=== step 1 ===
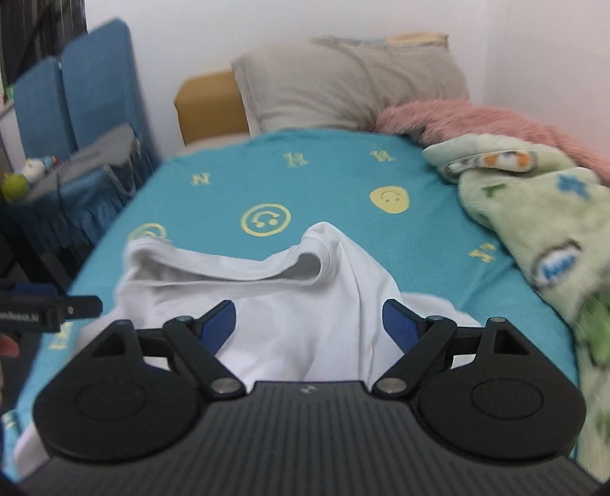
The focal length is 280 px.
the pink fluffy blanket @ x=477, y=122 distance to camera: 45.5 centimeters.
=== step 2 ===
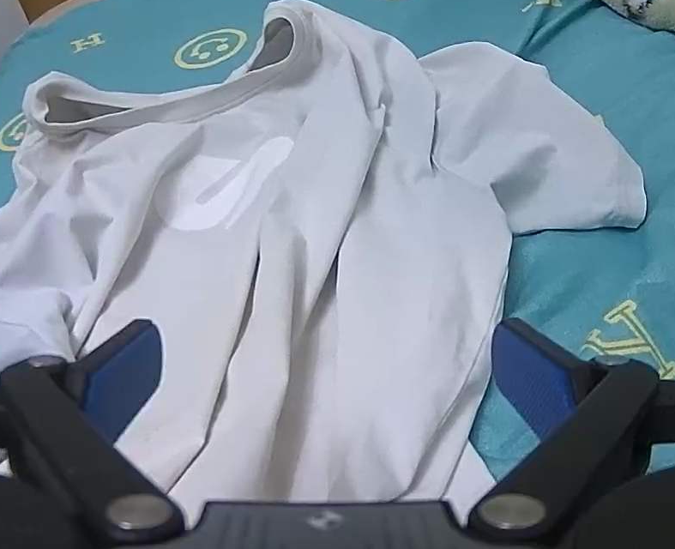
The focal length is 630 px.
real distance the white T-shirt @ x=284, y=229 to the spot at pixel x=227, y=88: 16.2 centimeters.
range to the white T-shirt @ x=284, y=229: 33.5 centimeters.
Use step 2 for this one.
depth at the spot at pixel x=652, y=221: 32.8 centimeters.
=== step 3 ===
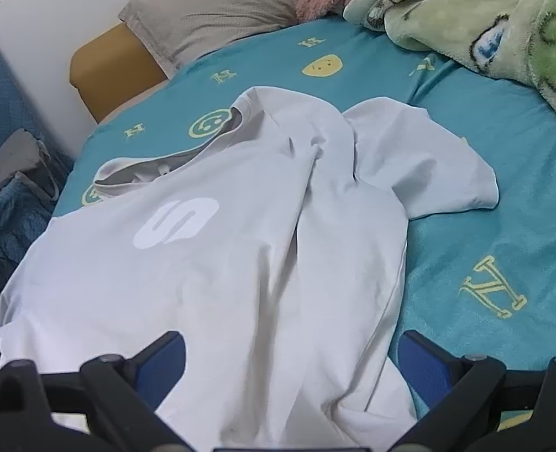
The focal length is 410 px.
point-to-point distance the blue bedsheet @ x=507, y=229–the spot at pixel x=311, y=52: 53.7 centimeters.
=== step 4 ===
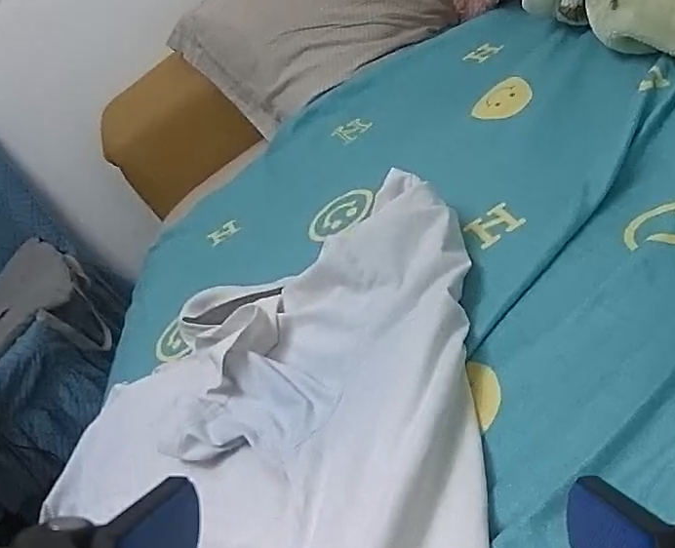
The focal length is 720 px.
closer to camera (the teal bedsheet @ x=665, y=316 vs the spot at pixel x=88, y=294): The teal bedsheet @ x=665, y=316.
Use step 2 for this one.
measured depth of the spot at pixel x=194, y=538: 5.7 centimeters.
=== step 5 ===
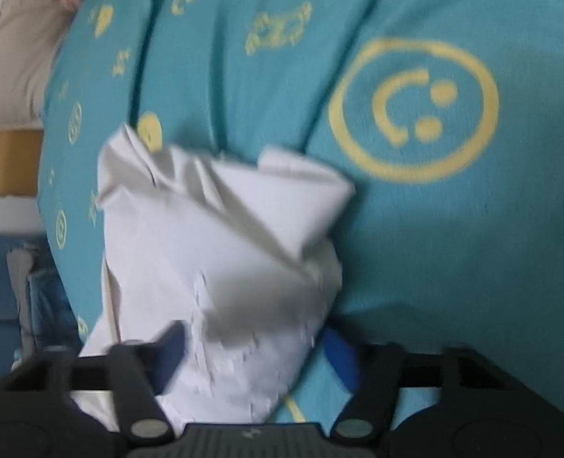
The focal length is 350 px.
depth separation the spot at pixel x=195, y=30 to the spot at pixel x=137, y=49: 7.5 centimeters.
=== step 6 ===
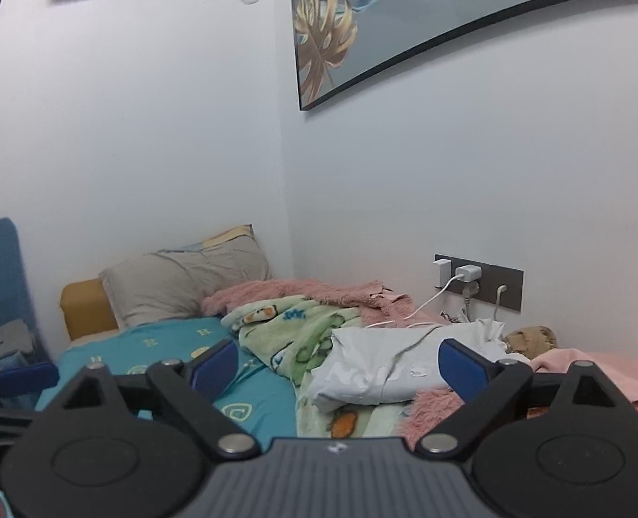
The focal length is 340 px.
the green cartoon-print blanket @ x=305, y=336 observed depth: 79.1 centimeters.
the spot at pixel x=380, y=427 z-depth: 38.6 centimeters.
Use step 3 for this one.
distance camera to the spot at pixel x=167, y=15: 86.2 centimeters.
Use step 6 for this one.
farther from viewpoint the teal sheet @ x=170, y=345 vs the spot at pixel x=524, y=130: The teal sheet @ x=170, y=345.
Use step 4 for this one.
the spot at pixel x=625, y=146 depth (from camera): 52.5 centimeters.
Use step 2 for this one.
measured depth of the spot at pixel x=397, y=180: 36.0 centimeters.
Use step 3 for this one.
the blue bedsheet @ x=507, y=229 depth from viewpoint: 28.8 centimeters.
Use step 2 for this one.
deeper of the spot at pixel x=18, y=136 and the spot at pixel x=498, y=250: The spot at pixel x=18, y=136.
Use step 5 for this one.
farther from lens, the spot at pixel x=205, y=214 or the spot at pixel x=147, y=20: The spot at pixel x=147, y=20.
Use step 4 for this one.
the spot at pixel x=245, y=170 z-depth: 100.8 centimeters.
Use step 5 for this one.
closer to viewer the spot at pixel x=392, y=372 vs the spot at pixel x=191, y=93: The spot at pixel x=392, y=372.
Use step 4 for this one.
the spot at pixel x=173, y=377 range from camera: 59.2 centimeters.
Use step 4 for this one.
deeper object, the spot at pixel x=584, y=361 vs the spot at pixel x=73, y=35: The spot at pixel x=73, y=35.
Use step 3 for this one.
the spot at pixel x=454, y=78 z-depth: 47.1 centimeters.
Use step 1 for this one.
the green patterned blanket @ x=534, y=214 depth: 30.4 centimeters.
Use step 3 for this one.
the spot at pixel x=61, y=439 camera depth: 5.4 centimeters.
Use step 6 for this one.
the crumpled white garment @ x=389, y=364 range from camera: 45.0 centimeters.
